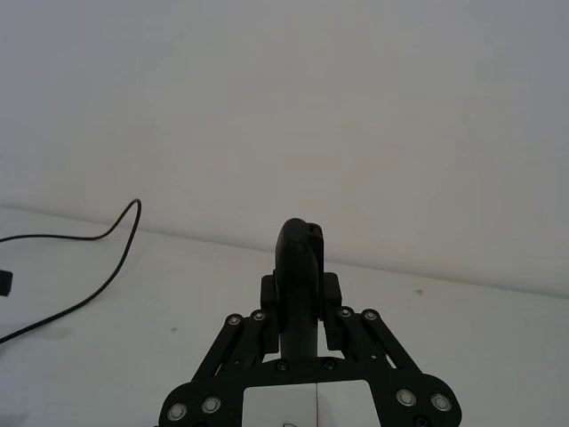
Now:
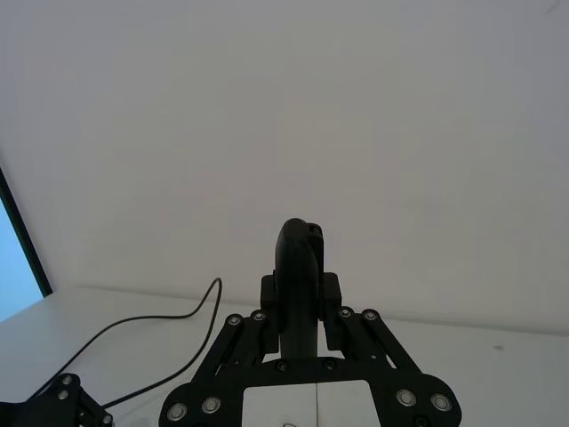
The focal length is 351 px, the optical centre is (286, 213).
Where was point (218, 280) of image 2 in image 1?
[137, 201]
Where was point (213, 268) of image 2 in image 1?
[134, 189]
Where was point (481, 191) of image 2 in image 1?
[430, 132]
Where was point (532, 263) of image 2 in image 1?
[463, 213]
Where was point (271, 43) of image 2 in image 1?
out of view
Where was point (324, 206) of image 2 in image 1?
[266, 130]
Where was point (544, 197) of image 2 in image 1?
[487, 146]
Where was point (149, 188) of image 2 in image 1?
[61, 84]
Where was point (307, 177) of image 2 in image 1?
[251, 94]
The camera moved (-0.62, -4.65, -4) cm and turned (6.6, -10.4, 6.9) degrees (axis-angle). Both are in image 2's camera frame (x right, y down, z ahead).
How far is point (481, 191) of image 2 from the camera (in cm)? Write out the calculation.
Same point in image 1: (430, 132)
Lens distortion: small
Without the rotation = (430, 132) rotated by (-6.6, 10.4, -6.9) degrees = (497, 146)
Parallax in y = 146 − 191 = -45 px
Pixels from centre = 146 − 213 = -67 px
Depth = (focal length × move down − pixels from centre × move ahead) ÷ parallax = (351 × (-4.65) − (-67) × (-4)) ÷ (-45) = (-1632.15 − 268) ÷ (-45) = -1900.15 ÷ (-45) = 42.2 cm
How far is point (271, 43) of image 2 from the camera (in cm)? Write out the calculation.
Same point in image 1: out of view, so can't triangulate
Depth by eye ≈ 44.5 cm
